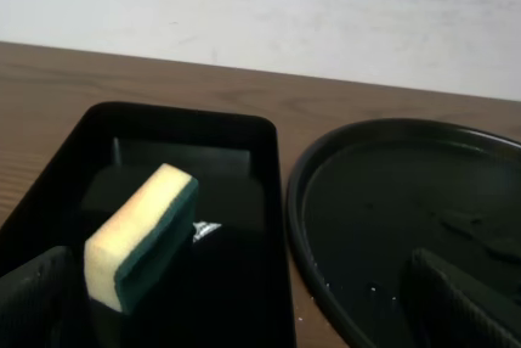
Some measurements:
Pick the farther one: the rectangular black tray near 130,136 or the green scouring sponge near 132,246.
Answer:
The rectangular black tray
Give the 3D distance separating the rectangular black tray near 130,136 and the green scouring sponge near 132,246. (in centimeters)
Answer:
20 centimeters
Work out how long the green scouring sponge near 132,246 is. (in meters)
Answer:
0.10 meters
